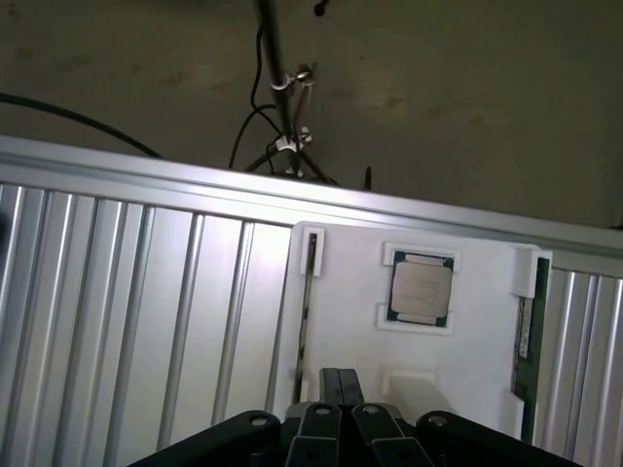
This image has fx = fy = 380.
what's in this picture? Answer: a robot gripper over a white tray holding computer parts, on a ribbed metal table.
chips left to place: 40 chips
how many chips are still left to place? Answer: there are 40 chips left to place.
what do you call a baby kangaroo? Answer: a joey
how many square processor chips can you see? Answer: just one
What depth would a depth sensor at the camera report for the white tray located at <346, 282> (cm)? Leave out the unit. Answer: 29.3
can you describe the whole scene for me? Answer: a white tray sits on a ribbed metal surface, with a square chip near its middle and a thin, narrow part standing in a slot on either side. a black gripper pokes in from the bottom. behind the table there's a plain floor with a stand and some dark cables.
